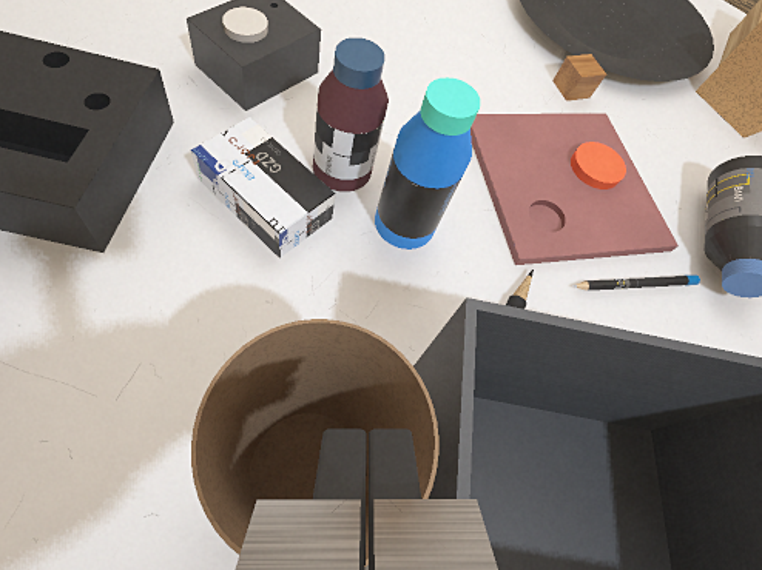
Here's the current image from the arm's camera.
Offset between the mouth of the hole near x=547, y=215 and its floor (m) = 0.006
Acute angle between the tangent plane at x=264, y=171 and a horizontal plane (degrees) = 0
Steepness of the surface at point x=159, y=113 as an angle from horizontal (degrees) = 90
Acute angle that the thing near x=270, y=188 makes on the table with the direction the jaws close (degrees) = 44
